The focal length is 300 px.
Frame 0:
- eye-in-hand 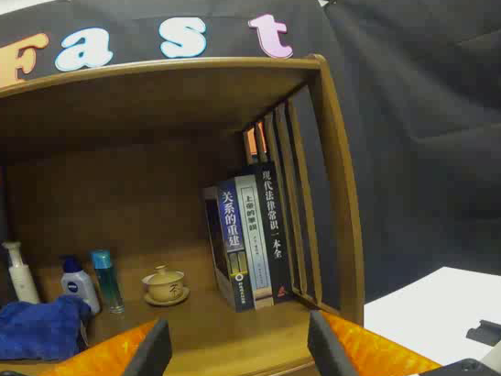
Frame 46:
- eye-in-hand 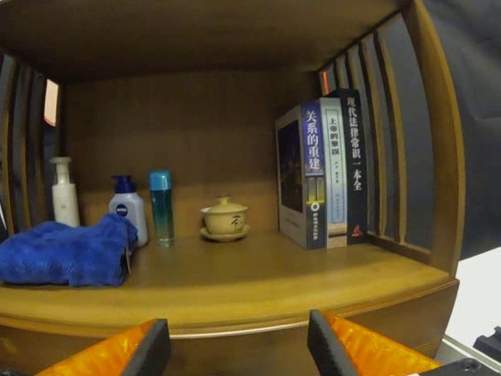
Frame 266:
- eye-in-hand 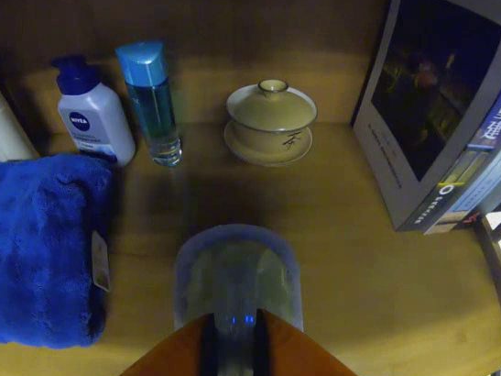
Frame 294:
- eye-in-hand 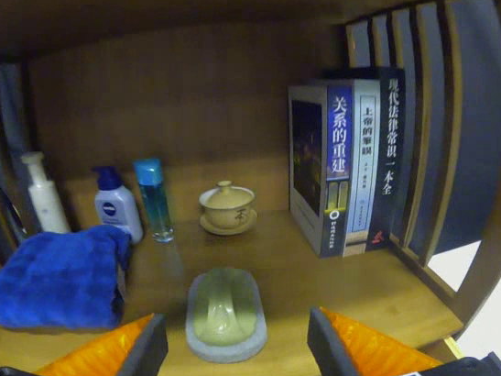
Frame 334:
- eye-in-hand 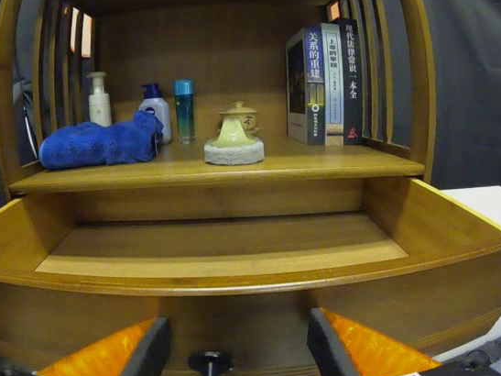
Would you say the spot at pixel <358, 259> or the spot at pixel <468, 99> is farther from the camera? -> the spot at pixel <468, 99>
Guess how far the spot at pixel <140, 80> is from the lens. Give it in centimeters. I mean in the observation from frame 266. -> 20.7 cm
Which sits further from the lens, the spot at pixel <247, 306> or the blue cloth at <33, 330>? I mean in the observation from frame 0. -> the spot at pixel <247, 306>
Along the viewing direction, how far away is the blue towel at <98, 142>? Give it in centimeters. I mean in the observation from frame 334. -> 37.5 cm
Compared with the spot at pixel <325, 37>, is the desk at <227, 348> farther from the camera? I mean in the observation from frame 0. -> no
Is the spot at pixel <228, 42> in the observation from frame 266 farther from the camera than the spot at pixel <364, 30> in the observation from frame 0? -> no
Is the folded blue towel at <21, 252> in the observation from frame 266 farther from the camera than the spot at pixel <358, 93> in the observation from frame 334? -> no
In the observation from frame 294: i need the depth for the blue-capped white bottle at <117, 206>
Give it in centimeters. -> 41.8 cm
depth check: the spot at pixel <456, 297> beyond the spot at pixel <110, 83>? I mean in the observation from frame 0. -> yes
